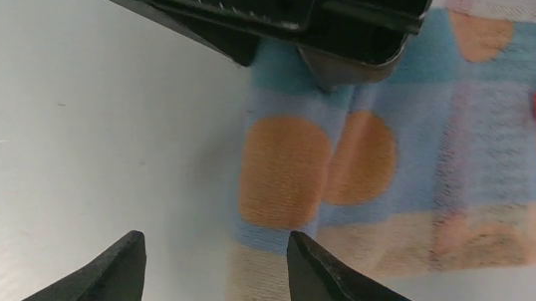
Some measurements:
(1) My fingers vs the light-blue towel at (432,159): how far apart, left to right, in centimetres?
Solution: 9.9 centimetres right.
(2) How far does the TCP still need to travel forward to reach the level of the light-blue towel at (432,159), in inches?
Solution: 2.1 inches in the pointing direction.
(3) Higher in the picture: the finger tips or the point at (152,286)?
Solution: In the picture, the finger tips appear higher than the point at (152,286).
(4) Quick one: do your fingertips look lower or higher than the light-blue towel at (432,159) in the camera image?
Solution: In the camera image, the fingertips appear lower than the light-blue towel at (432,159).
